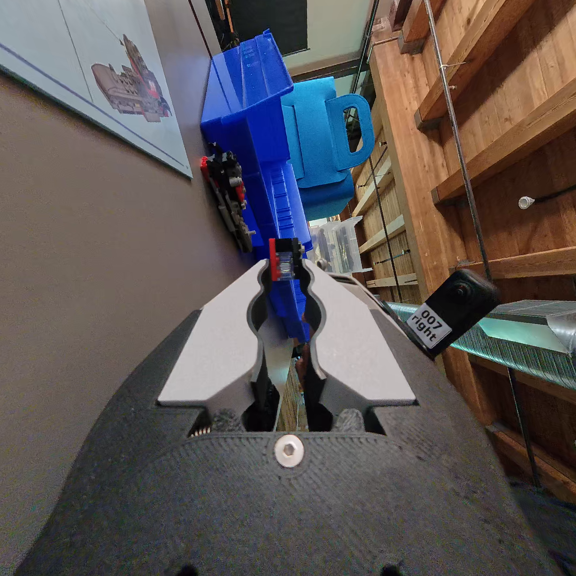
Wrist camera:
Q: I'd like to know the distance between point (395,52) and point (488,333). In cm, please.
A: Approx. 444.0 cm.
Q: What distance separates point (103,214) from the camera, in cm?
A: Approx. 9.5 cm.
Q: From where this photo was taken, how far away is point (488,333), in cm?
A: Approx. 216.6 cm.
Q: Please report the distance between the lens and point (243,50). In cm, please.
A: Approx. 37.1 cm.
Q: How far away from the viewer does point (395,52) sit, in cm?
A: Approx. 381.2 cm.
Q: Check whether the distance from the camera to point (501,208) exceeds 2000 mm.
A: Yes.
